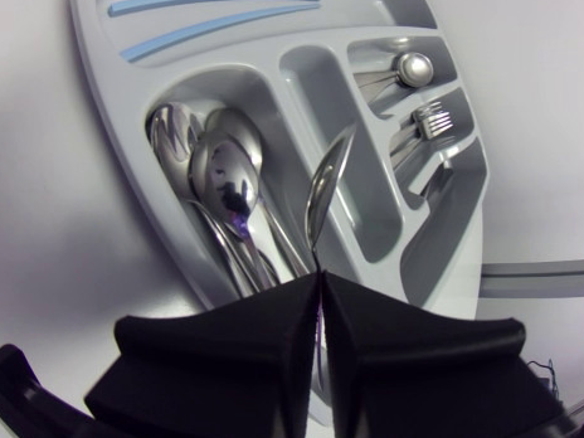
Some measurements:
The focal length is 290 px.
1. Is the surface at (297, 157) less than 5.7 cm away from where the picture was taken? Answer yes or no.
no
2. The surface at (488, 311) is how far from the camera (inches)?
That's 29.5 in.
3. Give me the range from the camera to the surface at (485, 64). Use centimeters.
Around 42.0 cm.
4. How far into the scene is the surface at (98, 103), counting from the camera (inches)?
3.2 in, roughly.
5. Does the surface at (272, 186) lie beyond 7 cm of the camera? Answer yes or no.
yes
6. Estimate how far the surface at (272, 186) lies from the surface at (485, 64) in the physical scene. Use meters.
It comes to 0.565 m.
